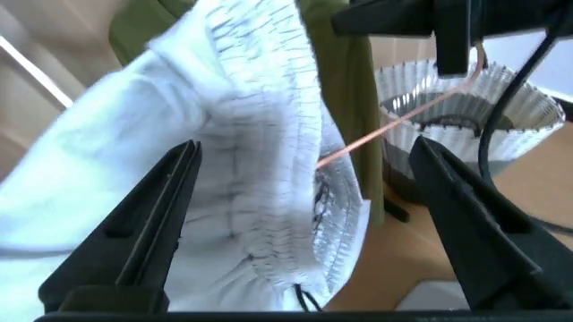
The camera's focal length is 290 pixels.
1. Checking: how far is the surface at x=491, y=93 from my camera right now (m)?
0.890 meters.
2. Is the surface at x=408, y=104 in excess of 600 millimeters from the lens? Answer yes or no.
Yes.
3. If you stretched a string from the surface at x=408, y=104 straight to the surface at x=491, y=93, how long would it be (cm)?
24.7 centimeters.
